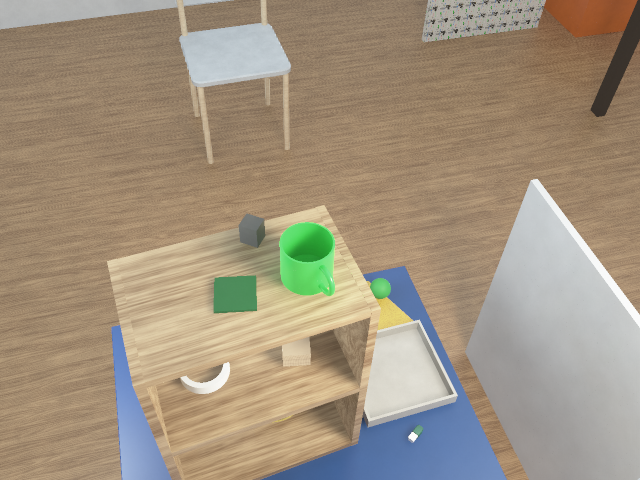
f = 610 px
> Measure how far the tile at pixel (x=235, y=294) and the tray at pixel (x=405, y=375) are from each other. In meters, please. A rough figure will do.
0.7
> Measure how far pixel (x=335, y=350) and the mug at pixel (x=307, y=249) are from each other. In meters, please. A rough figure will do.
0.3
> Measure how far the ball at pixel (x=380, y=288) and pixel (x=370, y=263) are from each other. In meters, please. A rough figure will do.
0.9
> Measure how far pixel (x=304, y=467) and pixel (x=590, y=337) are from each other. In meters, please. A rough figure will do.
0.8
> Measure how far pixel (x=189, y=370) and pixel (x=342, y=434) are from each other. In meters, please. A rough figure will do.
0.6
